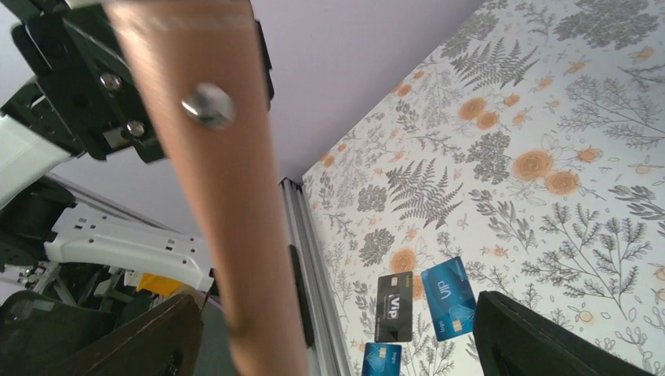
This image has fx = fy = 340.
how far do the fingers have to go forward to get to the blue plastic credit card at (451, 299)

Approximately 21.8cm.

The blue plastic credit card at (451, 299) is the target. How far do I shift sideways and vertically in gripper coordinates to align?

Move 12.3cm right and 19.9cm down.

